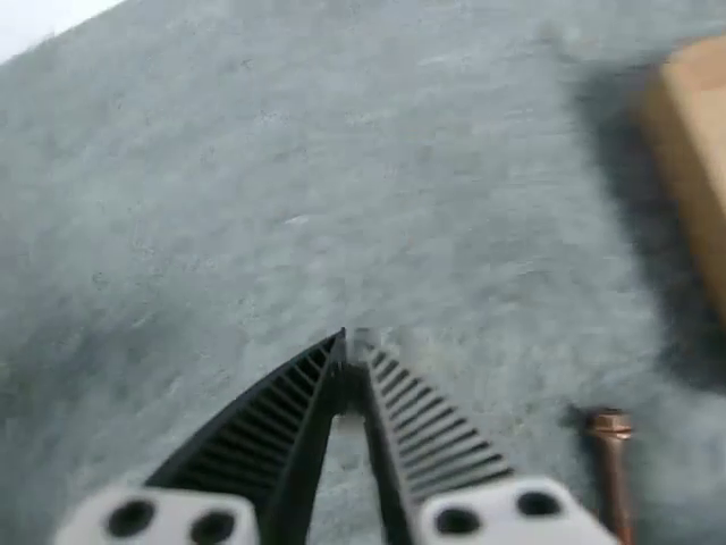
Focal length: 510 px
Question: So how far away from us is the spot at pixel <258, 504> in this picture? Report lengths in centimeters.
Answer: 8.1cm.

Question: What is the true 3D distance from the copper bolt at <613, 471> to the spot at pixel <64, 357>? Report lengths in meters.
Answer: 0.265m.

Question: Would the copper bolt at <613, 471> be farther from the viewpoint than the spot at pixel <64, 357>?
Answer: No.

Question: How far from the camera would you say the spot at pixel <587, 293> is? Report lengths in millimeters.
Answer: 243mm.

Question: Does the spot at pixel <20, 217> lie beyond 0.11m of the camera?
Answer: Yes.

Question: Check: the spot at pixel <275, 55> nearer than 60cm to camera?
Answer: Yes.

